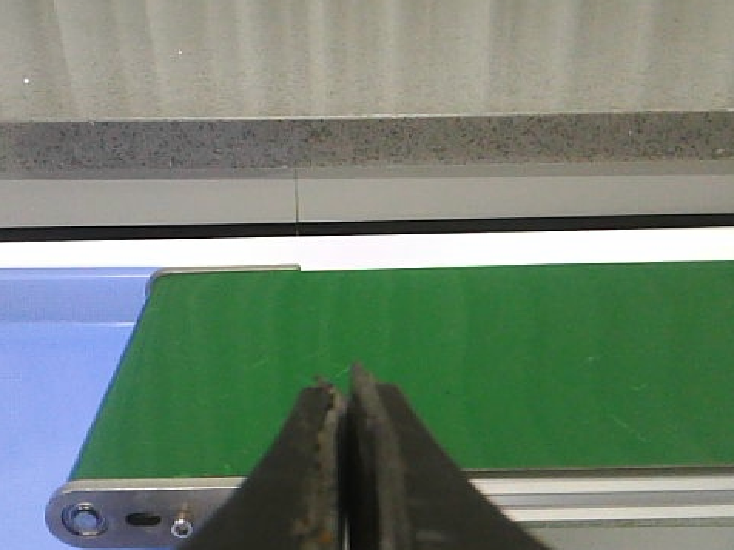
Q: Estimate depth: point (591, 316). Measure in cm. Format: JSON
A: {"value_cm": 35.0}
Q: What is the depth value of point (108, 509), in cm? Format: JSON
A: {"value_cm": 25.7}
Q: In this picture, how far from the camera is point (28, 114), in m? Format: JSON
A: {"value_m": 0.548}
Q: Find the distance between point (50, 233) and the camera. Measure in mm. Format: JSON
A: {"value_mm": 582}
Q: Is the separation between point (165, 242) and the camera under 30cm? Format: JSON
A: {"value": false}
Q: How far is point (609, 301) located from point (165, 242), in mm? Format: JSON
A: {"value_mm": 339}
